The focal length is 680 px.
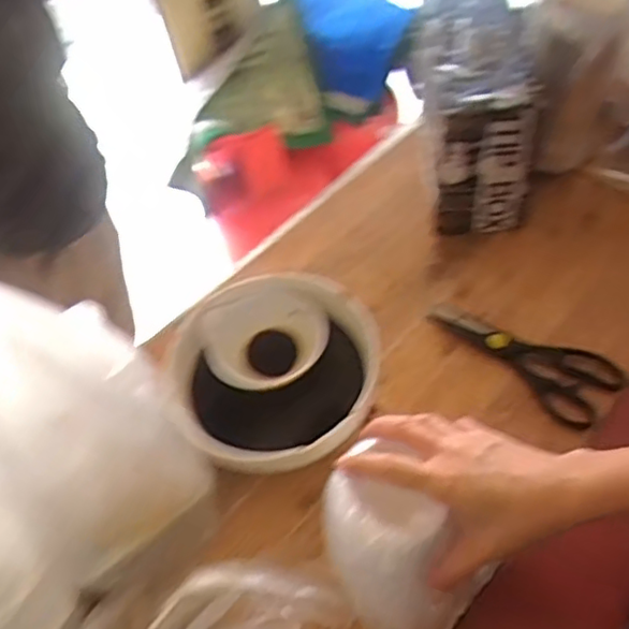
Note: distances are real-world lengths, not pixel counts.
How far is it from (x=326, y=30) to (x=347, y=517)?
112.9 centimetres

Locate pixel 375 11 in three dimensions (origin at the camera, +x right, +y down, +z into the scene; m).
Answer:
(0.120, -0.597, 1.295)

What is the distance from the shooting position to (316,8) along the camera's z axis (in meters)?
1.325

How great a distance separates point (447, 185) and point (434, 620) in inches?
16.15

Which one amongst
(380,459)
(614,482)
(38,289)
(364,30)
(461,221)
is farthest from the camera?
(364,30)

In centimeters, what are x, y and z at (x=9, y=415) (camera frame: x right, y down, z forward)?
(-18.1, 6.0, 42.7)

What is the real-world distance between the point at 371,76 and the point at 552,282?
2.905 feet

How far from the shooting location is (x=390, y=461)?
482 millimetres

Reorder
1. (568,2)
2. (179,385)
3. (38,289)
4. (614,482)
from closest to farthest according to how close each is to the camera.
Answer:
1. (614,482)
2. (179,385)
3. (568,2)
4. (38,289)

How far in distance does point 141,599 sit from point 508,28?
0.622 m

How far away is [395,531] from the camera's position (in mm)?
469

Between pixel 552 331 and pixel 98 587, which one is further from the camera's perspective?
pixel 552 331

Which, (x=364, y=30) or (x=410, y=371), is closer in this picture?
(x=410, y=371)

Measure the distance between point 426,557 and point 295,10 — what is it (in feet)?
3.849

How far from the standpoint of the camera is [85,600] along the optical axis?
524 millimetres

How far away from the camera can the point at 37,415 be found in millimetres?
440

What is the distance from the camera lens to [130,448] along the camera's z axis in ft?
1.660

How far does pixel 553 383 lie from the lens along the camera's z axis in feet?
2.063

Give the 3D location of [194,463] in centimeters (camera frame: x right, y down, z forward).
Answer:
(-9.1, 11.5, 54.2)

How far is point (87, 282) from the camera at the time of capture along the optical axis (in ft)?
3.133

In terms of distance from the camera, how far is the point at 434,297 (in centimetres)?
69.7

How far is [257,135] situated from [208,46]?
220mm

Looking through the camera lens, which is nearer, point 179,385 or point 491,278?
point 179,385
